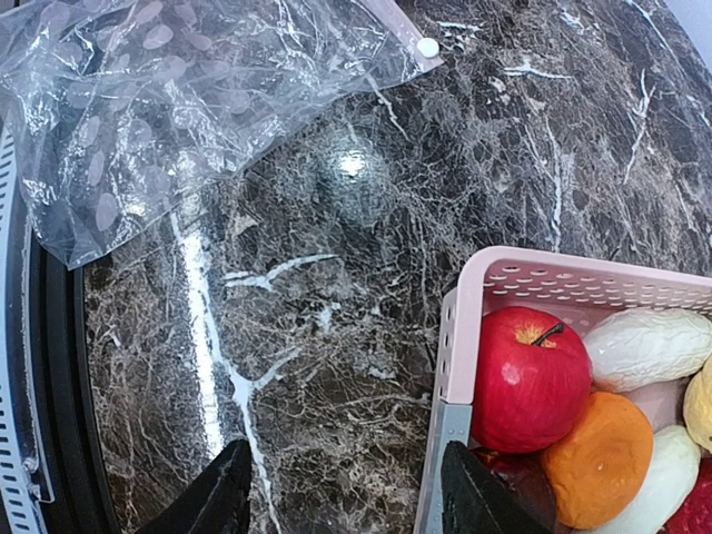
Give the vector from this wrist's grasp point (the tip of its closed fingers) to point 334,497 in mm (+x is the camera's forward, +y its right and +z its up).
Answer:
(109, -7, -88)

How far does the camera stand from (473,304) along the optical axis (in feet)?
0.47

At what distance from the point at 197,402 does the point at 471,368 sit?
0.539 feet

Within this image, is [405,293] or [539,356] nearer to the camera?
[539,356]

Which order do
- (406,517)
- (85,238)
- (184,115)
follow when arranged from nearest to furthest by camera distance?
(406,517) < (85,238) < (184,115)

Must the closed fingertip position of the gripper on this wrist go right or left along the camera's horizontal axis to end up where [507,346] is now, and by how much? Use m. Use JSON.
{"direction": "right", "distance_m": 0.073}

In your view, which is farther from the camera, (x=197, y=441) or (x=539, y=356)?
(x=197, y=441)

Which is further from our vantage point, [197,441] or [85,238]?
[85,238]

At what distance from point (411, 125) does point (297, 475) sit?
243 mm

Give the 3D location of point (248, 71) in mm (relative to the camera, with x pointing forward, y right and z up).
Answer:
(263, -75, 152)

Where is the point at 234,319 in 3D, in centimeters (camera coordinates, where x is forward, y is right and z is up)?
(22.4, -6.8, -3.2)

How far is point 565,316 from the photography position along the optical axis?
0.734ft

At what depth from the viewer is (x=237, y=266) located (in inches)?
9.10

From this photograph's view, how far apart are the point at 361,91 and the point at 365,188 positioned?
0.260ft

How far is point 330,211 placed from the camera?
239 millimetres

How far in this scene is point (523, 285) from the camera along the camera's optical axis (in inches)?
7.28

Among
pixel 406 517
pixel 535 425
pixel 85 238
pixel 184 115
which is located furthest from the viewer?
pixel 184 115

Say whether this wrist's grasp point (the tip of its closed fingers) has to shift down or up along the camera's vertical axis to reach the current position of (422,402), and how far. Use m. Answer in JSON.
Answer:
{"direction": "down", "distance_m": 0.028}

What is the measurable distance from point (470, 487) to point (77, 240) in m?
0.28

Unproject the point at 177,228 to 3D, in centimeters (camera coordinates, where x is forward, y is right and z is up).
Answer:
(23.6, -11.2, 2.6)

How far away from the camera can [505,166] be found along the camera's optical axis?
0.25 meters

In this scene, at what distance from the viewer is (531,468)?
0.16 metres

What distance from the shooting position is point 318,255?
0.766 feet

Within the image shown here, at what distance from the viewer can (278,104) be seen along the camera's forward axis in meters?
0.26

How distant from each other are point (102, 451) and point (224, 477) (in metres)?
0.21

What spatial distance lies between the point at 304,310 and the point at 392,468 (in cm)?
11.1

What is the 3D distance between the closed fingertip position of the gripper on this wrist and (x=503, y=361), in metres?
0.09
